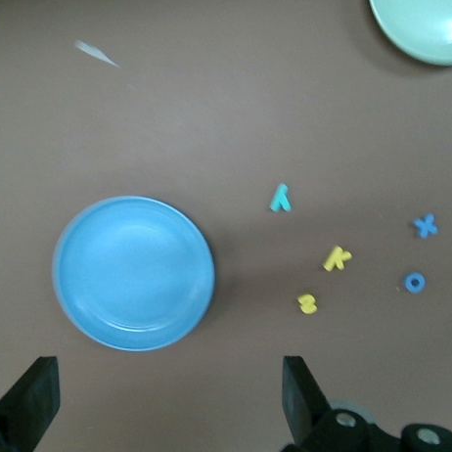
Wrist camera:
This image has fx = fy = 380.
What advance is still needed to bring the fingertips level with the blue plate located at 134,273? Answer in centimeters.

32.3

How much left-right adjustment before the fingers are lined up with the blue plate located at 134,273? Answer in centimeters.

6.9 left

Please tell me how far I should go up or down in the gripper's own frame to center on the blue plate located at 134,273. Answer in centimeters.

3.3 down

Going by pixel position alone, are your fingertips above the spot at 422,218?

no

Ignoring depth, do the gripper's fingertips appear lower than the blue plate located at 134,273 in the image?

yes

